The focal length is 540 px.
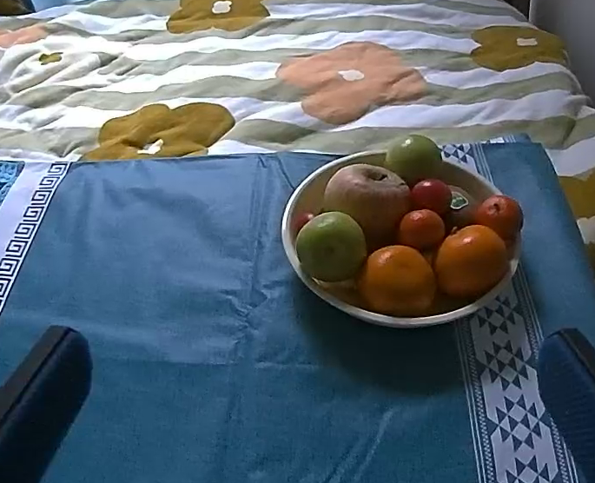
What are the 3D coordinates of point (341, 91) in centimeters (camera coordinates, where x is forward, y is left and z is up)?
(97.5, -8.3, 28.1)

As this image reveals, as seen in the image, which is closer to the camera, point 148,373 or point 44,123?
point 148,373

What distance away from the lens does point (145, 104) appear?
0.987 meters

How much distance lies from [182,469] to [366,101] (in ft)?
2.530

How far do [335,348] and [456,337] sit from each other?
9.4cm

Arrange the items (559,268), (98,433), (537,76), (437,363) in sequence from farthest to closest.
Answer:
(537,76) > (559,268) > (437,363) > (98,433)

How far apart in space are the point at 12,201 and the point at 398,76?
755 millimetres

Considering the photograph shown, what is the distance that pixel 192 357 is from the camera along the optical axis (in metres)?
0.397

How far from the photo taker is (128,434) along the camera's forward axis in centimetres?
35.2

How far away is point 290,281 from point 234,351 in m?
0.079

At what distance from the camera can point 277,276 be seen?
1.475ft

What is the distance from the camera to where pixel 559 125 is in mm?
845

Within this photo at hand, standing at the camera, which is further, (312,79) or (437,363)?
(312,79)

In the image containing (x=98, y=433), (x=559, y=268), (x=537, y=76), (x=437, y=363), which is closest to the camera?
(x=98, y=433)

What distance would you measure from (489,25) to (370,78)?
1.301 ft

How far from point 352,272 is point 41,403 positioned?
1.035 feet

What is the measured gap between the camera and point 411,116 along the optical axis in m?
0.924

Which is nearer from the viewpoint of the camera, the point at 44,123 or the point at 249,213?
the point at 249,213

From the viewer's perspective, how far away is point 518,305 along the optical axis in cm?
41.1

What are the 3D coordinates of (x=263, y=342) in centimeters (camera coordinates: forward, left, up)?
(40.5, 2.6, -7.8)

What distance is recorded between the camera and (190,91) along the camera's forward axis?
99.2cm

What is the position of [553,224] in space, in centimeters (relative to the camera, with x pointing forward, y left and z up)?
(45.8, -23.9, 1.1)

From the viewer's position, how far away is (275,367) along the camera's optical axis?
38.8 cm
